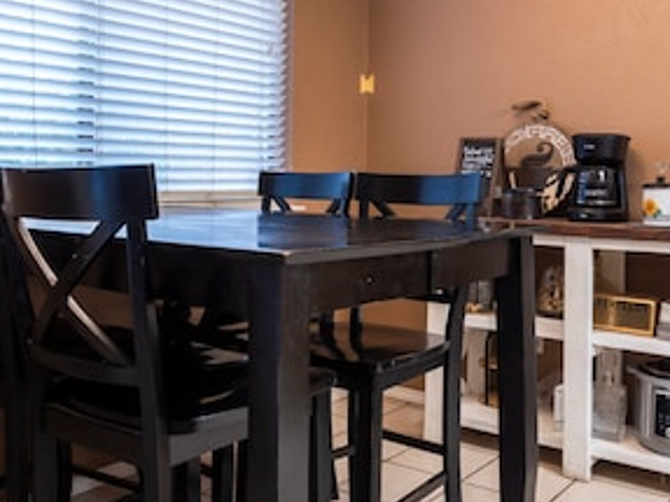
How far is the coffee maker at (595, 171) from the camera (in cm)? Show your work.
Opposite edges: (599, 133), (599, 220)
Real size ≈ 31.2 cm
Size in pixels = 220 − 133 = 87 px
Focal length ≈ 760 px
Distance from the camera = focal length × real size ÷ size in pixels = 760 × 31.2 ÷ 87 = 272.6 cm
